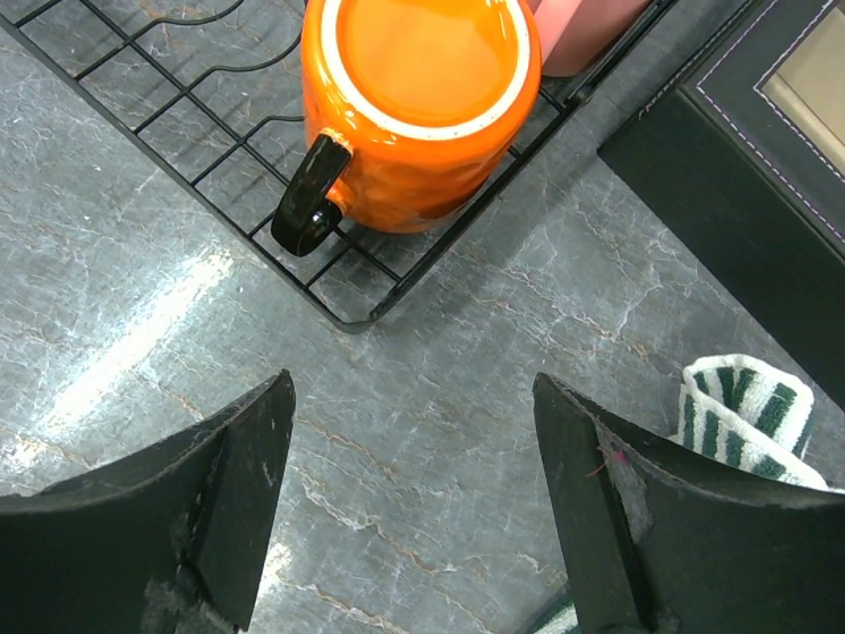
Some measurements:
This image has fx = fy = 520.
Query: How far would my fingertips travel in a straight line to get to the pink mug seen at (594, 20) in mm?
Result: ~179 millimetres
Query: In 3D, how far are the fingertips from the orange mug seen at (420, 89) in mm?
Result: ~99 millimetres
